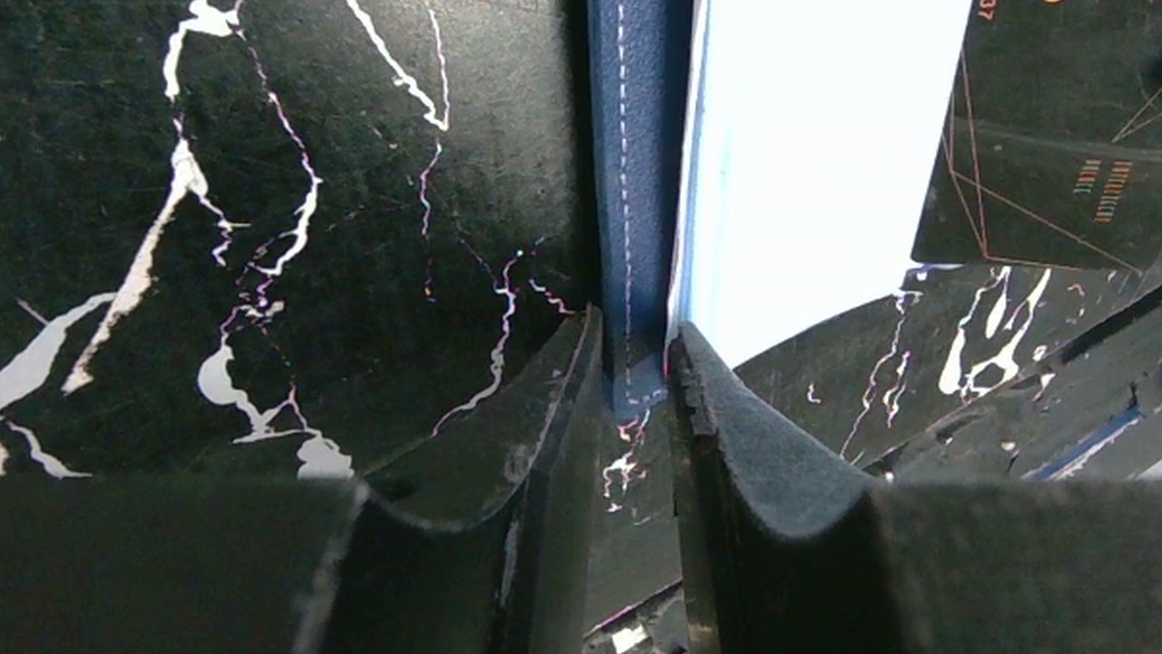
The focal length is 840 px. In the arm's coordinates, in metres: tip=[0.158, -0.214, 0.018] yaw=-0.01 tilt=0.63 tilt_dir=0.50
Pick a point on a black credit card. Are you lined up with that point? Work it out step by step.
Black credit card: pixel (1112, 47)
Spot straight below the gripper: (628, 327)
Gap right in the image ≈ 0.088 m
Gap up in the image ≈ 0.042 m
Image right, in the arm's axes = (cos(yaw), sin(yaw)) = (cos(-0.01), sin(-0.01)) = (1.000, -0.010)
Image up, in the arm's axes = (-sin(yaw), cos(yaw)) = (0.010, 1.000)
Move = gap right × image right + gap up × image up = 0.088 × (1.000, -0.010) + 0.042 × (0.010, 1.000) = (0.088, 0.041) m
Goal = tip + move = (0.158, -0.214) + (0.088, 0.041) = (0.246, -0.173) m
Length of the move = √(0.088² + 0.041²) = 0.097 m
Lined up (within 0.02 m)? 0.097 ≥ 0.02, so no
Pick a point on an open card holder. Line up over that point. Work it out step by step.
Open card holder: pixel (640, 47)
Spot straight below the gripper: (628, 327)
Gap right in the image ≈ 0.000 m
Gap up in the image ≈ 0.053 m
Image right, in the arm's axes = (cos(yaw), sin(yaw)) = (cos(-0.01), sin(-0.01)) = (1.000, -0.010)
Image up, in the arm's axes = (-sin(yaw), cos(yaw)) = (0.010, 1.000)
Move = gap right × image right + gap up × image up = 0.000 × (1.000, -0.010) + 0.053 × (0.010, 1.000) = (0.001, 0.053) m
Goal = tip + move = (0.158, -0.214) + (0.001, 0.053) = (0.159, -0.161) m
Length of the move = √(0.001² + 0.053²) = 0.053 m
Lined up to begin with (within 0.02 m)? 0.053 ≥ 0.02, so no
